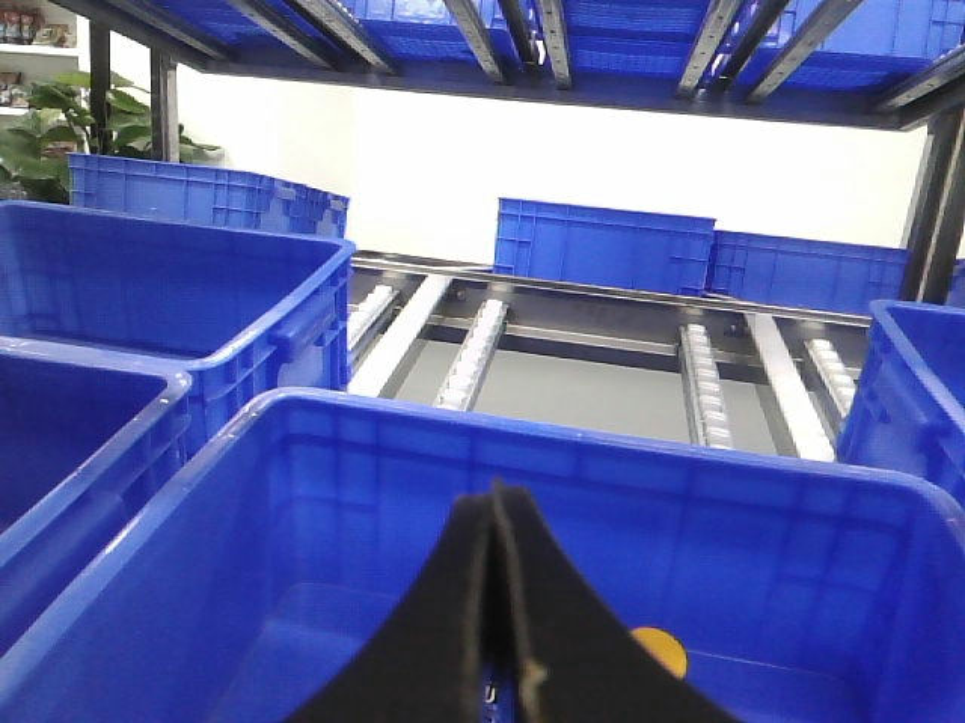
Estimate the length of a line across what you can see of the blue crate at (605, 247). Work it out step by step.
Physical size ≈ 42.1 cm
Edges: (498, 235), (708, 257)
Apparent size = √((708 − 498)² + (257 − 235)²) = 211 px
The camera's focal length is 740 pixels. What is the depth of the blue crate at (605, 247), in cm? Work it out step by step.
Depth = focal length × physical size / apparent size = 740 × 42.1 / 211 = 147.6 cm
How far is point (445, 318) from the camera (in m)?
1.16
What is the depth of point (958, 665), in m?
0.38
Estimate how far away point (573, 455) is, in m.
0.47
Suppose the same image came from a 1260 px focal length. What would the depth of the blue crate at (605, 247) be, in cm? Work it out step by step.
Depth = focal length × physical size / apparent size = 1260 × 42.1 / 211 = 251.4 cm
